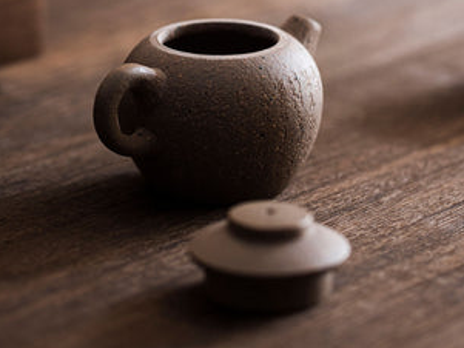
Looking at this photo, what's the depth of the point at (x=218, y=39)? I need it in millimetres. ~849 millimeters
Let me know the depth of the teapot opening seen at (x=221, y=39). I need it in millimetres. ~848 millimeters
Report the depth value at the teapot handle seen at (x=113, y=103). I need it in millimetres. ~777 millimeters
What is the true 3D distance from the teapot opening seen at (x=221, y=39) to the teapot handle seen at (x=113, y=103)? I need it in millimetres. ~90 millimeters
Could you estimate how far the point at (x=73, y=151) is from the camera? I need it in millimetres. ~893 millimeters
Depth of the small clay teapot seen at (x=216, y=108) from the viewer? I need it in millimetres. ~778 millimeters
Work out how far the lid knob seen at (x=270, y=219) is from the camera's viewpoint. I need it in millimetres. ~716 millimeters
